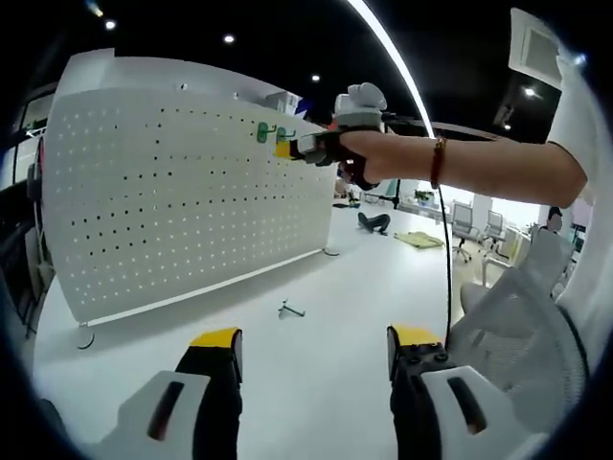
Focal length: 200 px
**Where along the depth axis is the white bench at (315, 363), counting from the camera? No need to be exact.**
about 0.24 metres

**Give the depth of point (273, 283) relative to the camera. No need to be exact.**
about 0.44 metres

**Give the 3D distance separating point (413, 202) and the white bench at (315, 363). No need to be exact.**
about 3.63 metres

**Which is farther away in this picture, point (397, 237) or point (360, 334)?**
point (397, 237)

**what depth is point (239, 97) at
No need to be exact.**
about 2.43 metres

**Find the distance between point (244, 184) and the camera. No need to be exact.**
about 0.37 metres

